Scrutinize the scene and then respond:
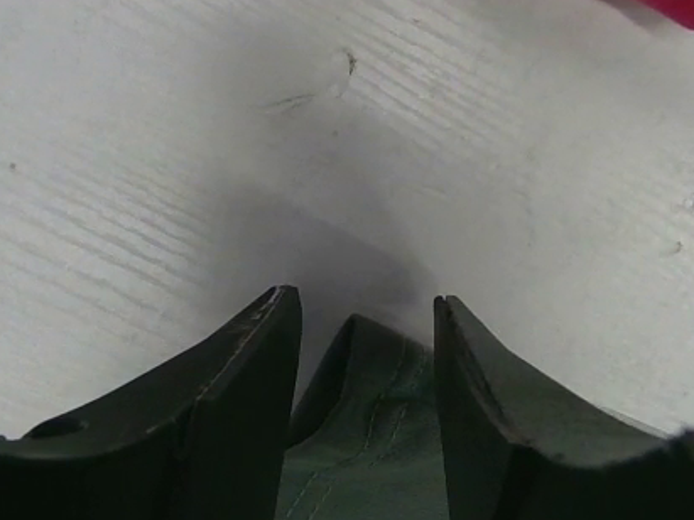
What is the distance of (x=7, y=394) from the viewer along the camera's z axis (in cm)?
15.8

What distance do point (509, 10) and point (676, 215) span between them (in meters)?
0.065

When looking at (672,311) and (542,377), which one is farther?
(672,311)

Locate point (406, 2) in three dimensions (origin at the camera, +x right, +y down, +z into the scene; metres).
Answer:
(0.012, -0.054, 0.137)

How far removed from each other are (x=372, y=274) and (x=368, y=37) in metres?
0.053

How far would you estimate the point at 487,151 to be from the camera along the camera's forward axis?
0.148 m

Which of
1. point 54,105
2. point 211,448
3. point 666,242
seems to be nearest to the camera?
point 211,448

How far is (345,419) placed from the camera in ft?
0.531

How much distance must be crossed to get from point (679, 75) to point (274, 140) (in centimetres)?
9.4

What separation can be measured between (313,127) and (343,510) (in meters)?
0.094

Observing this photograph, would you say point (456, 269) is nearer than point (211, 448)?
No

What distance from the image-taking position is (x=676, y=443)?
0.107ft

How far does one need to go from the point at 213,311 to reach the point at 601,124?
99mm

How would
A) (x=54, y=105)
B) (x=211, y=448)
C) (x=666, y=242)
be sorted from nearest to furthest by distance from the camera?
(x=211, y=448)
(x=54, y=105)
(x=666, y=242)

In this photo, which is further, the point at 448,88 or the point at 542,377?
the point at 448,88

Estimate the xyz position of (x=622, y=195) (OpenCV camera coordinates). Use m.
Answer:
(0.066, -0.016, 0.155)

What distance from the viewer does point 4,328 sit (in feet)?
0.501

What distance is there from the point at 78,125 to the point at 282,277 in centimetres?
5.4

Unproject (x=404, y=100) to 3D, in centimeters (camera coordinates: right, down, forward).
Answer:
(1.3, -3.5, 14.4)

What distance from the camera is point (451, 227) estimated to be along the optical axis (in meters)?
0.154

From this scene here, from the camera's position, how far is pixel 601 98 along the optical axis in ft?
0.481

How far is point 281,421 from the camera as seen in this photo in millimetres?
136

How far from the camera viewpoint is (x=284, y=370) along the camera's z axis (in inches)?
5.49
